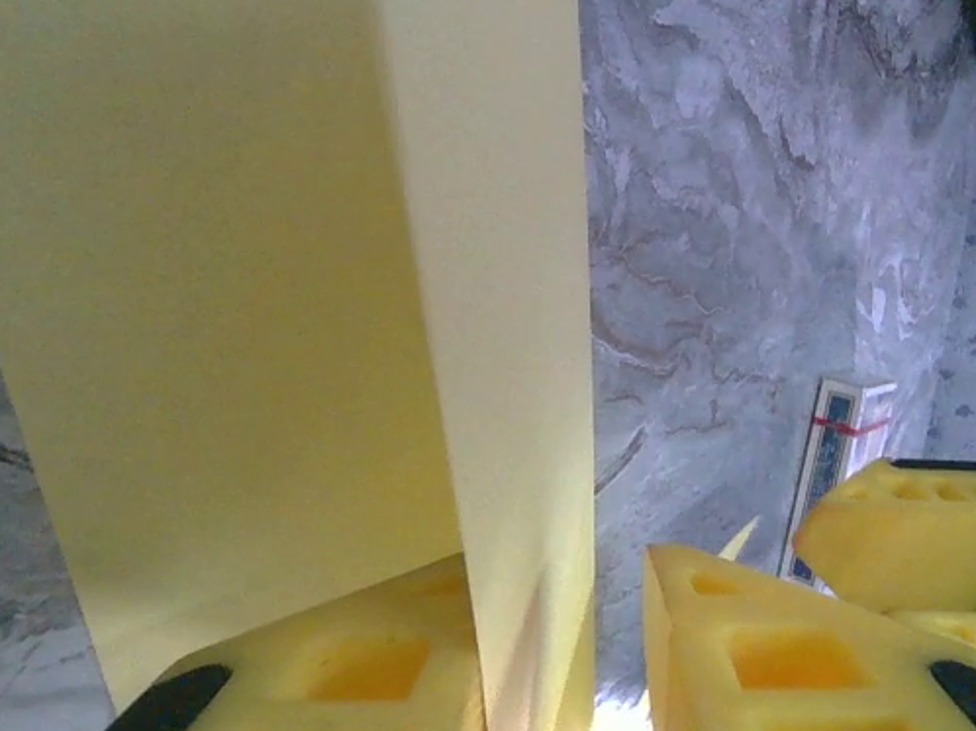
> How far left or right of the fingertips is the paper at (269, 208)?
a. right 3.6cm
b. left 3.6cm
b
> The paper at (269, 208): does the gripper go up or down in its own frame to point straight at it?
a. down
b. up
b
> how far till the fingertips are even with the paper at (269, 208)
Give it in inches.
0.6in
